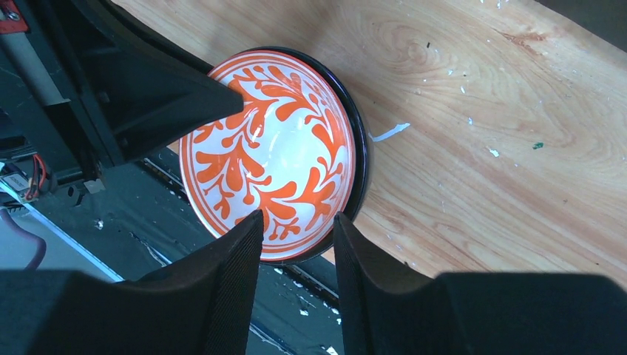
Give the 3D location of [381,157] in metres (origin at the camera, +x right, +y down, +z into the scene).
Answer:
(0.052, -0.013, 0.231)

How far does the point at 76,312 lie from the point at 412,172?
0.217 m

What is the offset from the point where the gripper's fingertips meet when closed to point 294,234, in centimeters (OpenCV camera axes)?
(-0.3, 1.5, 3.8)

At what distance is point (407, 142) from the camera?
0.735 ft

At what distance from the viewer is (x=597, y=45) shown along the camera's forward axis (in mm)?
184

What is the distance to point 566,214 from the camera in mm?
205

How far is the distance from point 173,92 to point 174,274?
12.0 centimetres

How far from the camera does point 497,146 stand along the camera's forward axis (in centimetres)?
20.9

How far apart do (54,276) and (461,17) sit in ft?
0.769

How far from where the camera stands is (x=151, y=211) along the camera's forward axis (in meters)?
0.300

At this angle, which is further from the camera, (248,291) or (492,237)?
(492,237)

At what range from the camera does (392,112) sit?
223 mm

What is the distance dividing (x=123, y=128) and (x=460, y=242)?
0.734 feet

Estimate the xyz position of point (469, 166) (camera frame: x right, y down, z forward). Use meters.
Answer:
(0.109, -0.007, 0.216)

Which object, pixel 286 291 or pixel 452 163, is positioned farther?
pixel 286 291

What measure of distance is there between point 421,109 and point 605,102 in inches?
4.12

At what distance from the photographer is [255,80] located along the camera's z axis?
18.8 centimetres

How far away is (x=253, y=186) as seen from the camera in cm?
21.8

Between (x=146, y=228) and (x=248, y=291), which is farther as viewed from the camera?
(x=146, y=228)

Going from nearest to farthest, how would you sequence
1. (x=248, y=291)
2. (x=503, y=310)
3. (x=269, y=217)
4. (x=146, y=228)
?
(x=503, y=310)
(x=248, y=291)
(x=269, y=217)
(x=146, y=228)

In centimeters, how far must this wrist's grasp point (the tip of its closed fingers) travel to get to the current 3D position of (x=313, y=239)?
2.5

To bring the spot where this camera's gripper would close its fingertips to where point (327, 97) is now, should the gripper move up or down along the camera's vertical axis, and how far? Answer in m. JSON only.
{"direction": "up", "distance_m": 0.058}

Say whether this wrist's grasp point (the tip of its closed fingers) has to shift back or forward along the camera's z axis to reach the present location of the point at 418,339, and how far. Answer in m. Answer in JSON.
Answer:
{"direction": "back", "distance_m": 0.107}

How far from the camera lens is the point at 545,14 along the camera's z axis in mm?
187

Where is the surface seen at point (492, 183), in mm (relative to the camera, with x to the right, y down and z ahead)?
(123, 5, 214)

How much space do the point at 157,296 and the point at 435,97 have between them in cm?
21.0

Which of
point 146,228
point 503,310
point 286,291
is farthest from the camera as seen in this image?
point 146,228
